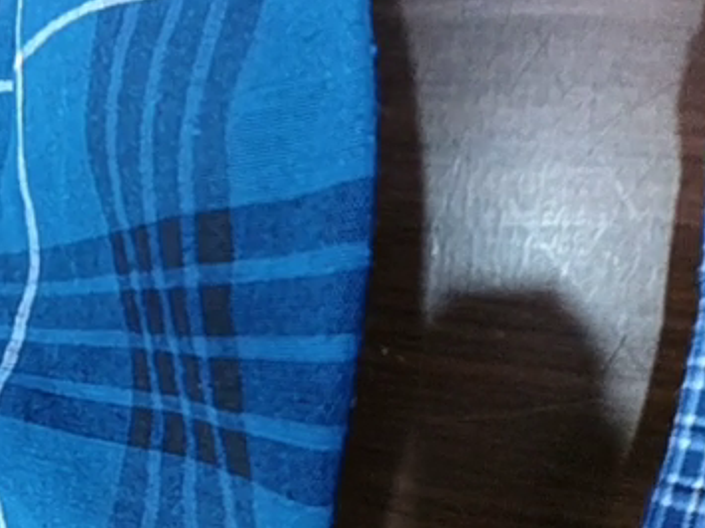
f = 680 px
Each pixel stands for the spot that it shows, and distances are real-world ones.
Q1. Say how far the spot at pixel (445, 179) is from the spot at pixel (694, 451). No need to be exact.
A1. about 7 cm

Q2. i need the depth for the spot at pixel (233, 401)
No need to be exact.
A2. about 13 cm

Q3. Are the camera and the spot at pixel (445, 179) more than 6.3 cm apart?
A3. yes

